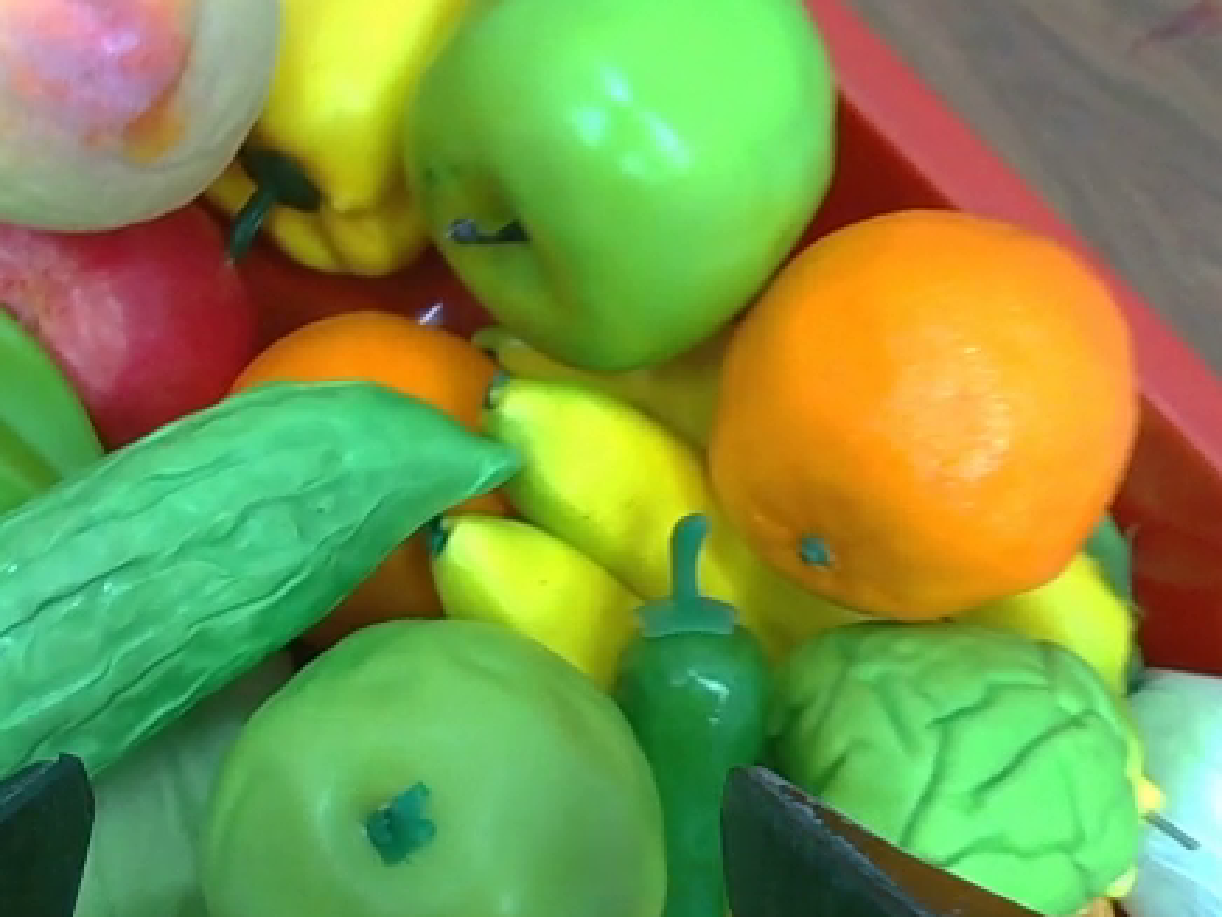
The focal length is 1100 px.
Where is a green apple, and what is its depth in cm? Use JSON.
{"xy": [620, 121], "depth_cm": 18.0}
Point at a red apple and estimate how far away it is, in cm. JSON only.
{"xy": [141, 309], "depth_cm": 22.4}
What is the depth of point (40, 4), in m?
0.155
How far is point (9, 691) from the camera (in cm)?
16.6
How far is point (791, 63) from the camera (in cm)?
18.6
